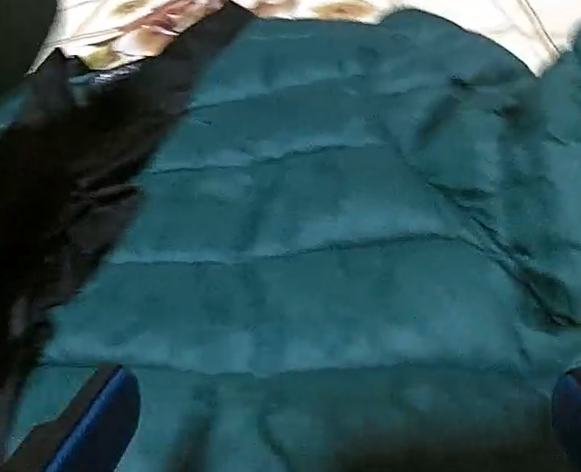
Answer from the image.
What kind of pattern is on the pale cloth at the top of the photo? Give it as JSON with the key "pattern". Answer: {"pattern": "floral"}
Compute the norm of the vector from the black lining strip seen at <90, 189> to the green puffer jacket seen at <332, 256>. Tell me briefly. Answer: My estimate is 4.8 inches.
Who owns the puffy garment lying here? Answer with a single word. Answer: Unknown
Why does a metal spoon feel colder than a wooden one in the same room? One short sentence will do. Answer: Metal conducts heat away from your hand faster than wood does.
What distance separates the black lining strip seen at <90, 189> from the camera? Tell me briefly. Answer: I'd estimate 9.0 inches.
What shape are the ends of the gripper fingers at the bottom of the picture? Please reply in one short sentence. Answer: The gripper fingers have rounded ends.
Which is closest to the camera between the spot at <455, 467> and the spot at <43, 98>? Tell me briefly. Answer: Going with the spot at <455, 467>.
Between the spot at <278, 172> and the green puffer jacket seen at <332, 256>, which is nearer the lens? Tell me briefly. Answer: The green puffer jacket seen at <332, 256>, it seems.
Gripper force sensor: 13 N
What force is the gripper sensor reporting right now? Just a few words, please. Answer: 13 N
